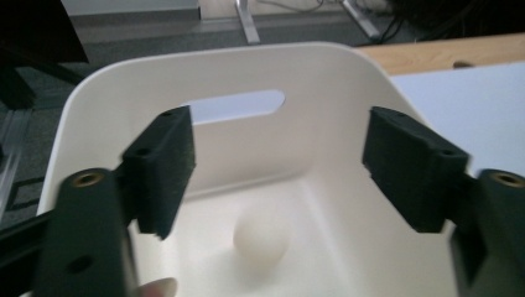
What would the coordinates of the white ball be in the camera's reference frame (x right, y down, z forward), in metres?
[0.000, 0.080, 0.246]
